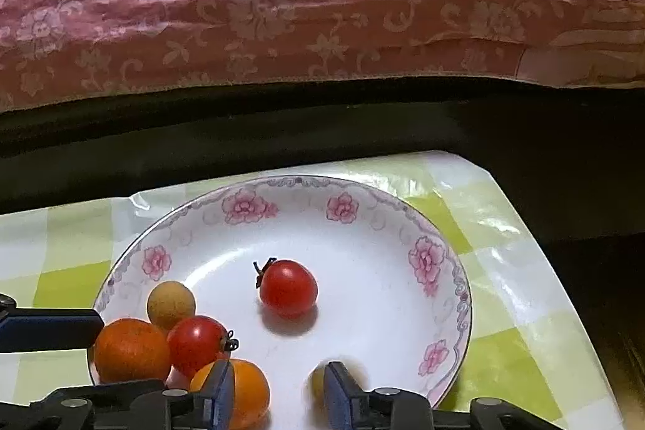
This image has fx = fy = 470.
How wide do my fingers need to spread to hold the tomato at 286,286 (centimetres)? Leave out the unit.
2.8
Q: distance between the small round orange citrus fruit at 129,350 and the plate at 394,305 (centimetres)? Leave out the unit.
12.9
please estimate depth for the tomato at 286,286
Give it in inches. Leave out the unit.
8.8
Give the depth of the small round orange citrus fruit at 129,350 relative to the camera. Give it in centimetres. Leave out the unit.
18.1
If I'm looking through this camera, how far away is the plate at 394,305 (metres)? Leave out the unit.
0.228
